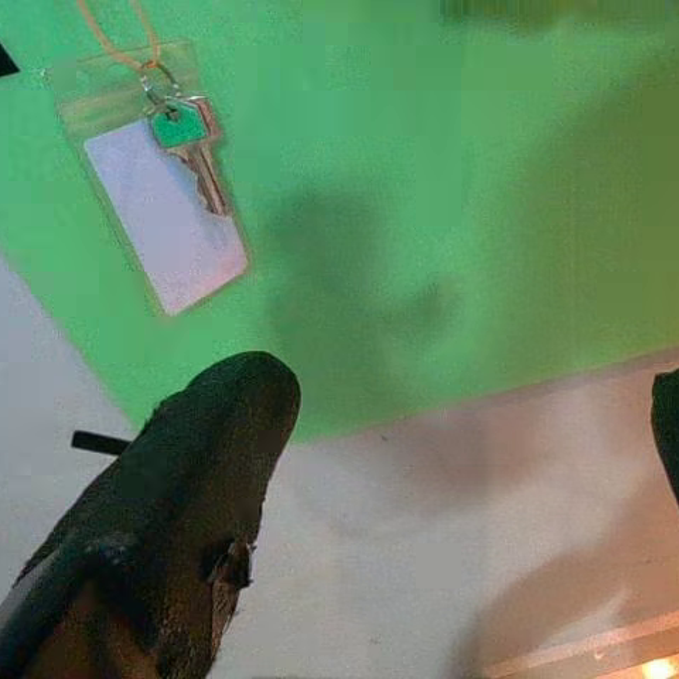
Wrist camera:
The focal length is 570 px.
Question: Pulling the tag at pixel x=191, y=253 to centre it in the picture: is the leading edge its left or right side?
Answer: right

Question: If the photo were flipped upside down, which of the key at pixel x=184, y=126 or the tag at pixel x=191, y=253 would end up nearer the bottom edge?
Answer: the key

